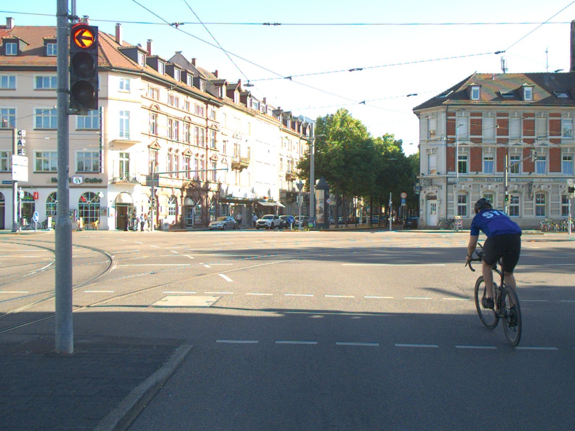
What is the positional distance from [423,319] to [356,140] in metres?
60.7

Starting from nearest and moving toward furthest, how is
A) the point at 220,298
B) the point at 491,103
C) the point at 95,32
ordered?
the point at 95,32, the point at 220,298, the point at 491,103

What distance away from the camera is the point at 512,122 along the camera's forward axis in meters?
57.1

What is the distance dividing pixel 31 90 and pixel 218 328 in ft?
186

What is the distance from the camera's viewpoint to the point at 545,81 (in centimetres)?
6028

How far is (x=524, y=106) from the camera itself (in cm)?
5632

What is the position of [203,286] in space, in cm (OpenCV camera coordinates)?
(-158, 128, 1168)

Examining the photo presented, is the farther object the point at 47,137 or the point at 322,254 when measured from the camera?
the point at 47,137

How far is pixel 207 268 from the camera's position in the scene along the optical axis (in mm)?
15133

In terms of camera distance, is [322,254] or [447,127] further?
[447,127]

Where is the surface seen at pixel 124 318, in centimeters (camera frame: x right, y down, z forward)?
(-212, 128, 814)

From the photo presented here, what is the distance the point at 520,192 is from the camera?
2247 inches

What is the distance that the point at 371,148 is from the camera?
2725 inches

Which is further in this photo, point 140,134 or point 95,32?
point 140,134

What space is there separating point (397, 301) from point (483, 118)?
50603 mm

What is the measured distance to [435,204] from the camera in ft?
192

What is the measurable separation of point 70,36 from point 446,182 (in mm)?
53699

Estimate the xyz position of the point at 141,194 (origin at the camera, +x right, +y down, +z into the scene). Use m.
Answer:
(-14.01, -1.91, 59.65)

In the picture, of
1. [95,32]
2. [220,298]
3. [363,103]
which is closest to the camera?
[95,32]

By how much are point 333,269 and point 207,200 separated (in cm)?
5966

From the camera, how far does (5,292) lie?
10865mm

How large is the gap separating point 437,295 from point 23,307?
268 inches

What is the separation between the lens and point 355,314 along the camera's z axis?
8826 millimetres
